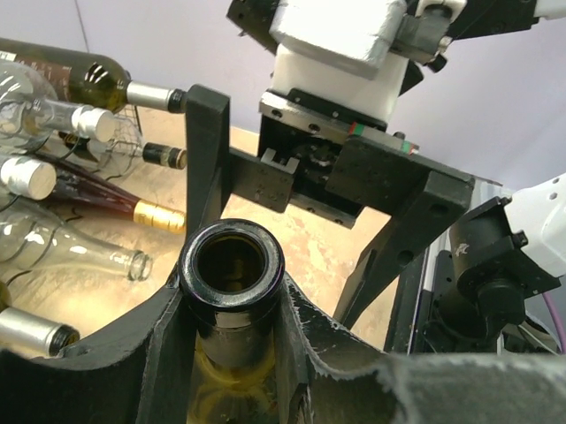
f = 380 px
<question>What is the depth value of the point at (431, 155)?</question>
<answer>about 25.7 inches</answer>
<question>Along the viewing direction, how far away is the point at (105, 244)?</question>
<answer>about 15.3 inches</answer>
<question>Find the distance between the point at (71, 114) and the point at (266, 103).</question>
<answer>about 11.3 inches</answer>
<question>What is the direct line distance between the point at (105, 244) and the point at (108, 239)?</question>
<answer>about 3.5 inches</answer>
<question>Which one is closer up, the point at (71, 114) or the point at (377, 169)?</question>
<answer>the point at (377, 169)</answer>
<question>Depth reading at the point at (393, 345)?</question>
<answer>about 16.4 inches</answer>
